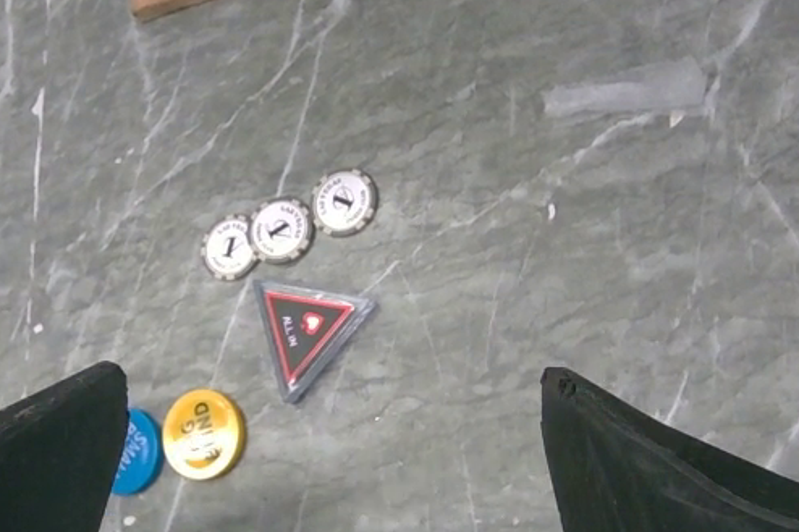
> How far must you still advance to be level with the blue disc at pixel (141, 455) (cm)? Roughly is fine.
10
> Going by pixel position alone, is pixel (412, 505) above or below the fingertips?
Below.
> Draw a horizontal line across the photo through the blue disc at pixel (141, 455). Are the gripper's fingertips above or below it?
Above.
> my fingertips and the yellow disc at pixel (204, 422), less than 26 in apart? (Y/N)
Y.
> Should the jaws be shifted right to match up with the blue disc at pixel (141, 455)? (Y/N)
N.
